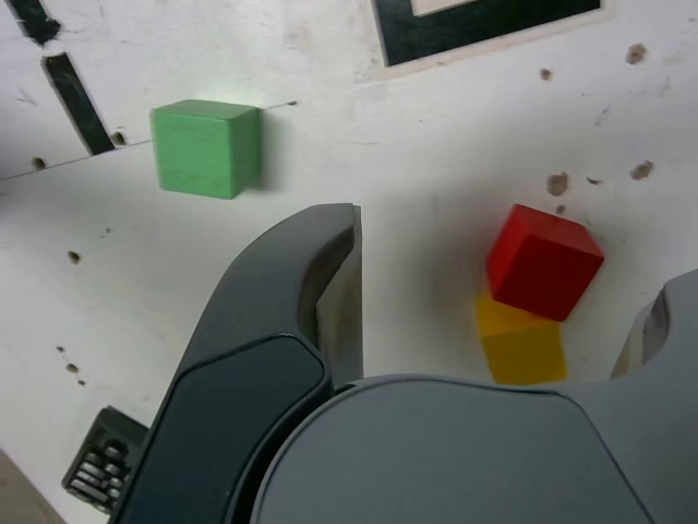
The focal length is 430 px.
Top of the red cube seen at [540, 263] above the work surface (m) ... 0.036
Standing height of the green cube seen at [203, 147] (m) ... 0.041
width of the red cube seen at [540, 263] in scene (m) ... 0.049
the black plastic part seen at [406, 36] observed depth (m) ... 0.200
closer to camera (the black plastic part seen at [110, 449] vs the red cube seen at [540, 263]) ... red cube
